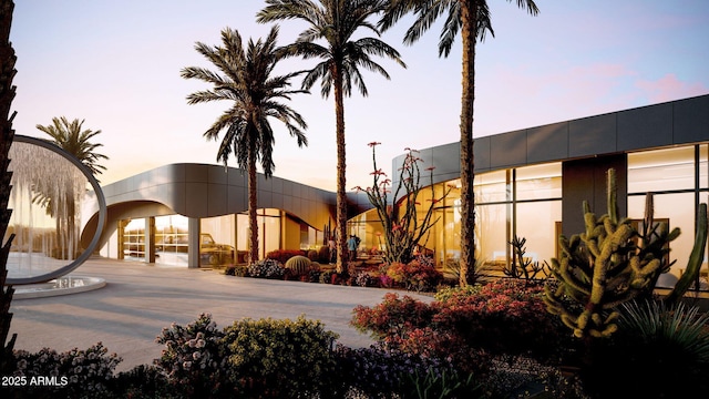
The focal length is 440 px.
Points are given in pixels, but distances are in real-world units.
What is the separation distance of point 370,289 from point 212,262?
1366 cm

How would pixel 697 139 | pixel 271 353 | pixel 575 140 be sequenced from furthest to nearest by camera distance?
pixel 575 140 → pixel 697 139 → pixel 271 353

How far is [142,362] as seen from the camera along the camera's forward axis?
635 cm

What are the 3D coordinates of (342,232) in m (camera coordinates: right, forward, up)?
(-0.46, 17.42, -1.30)

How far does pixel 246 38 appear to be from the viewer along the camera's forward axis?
20719 mm

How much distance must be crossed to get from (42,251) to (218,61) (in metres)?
10.8

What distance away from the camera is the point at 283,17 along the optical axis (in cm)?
1806

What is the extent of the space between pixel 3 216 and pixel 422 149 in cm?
1776

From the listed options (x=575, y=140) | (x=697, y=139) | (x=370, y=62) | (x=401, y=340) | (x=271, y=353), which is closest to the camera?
(x=271, y=353)

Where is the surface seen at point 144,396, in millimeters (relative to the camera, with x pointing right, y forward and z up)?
(-2082, 4332, -1950)

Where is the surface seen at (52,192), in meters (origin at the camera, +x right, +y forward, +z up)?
(-11.21, 16.22, 0.27)

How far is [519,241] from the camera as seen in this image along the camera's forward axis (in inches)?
613

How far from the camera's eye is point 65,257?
17328 millimetres

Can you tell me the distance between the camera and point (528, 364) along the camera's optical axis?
21.2 ft

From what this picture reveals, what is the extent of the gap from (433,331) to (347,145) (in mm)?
13176

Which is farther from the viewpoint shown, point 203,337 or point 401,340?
point 401,340

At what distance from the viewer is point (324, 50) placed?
1748 centimetres

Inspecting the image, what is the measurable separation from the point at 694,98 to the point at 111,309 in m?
16.2

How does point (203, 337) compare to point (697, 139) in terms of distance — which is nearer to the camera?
point (203, 337)

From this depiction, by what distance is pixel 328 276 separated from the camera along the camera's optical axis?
17047 mm

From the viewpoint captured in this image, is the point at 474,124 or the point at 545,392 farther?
the point at 474,124

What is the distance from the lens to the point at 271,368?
4.77 meters

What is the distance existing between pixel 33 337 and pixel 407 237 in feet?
41.5
